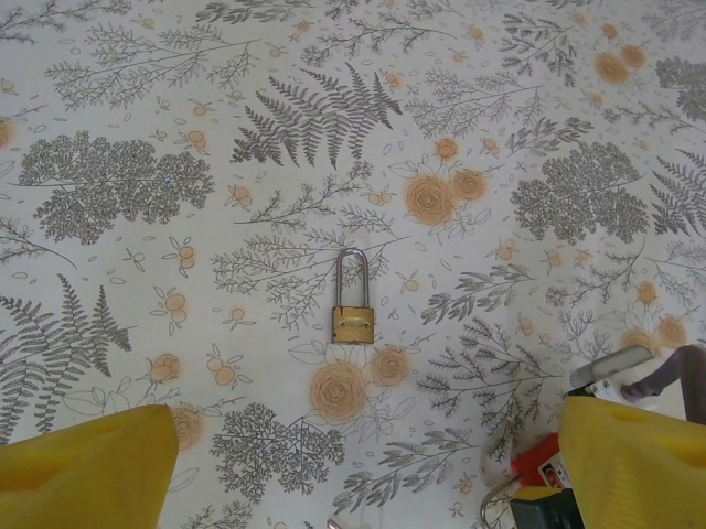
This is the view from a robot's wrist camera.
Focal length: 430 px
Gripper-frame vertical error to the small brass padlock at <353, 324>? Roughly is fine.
It's 10 cm down.

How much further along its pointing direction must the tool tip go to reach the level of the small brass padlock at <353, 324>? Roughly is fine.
Around 19 cm to go.

